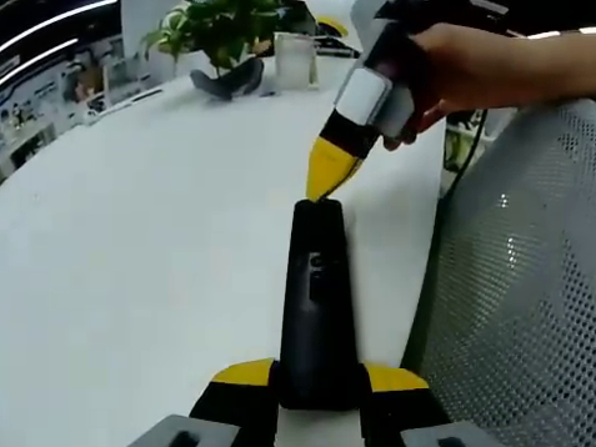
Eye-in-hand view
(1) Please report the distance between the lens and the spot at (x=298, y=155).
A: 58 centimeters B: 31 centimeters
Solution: B
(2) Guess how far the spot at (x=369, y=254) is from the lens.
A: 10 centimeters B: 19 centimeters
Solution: B
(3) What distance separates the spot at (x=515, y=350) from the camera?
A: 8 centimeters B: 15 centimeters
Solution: A
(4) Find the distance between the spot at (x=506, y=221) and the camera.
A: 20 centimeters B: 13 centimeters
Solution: B
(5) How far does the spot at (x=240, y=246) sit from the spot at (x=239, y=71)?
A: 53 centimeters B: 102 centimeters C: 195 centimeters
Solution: A
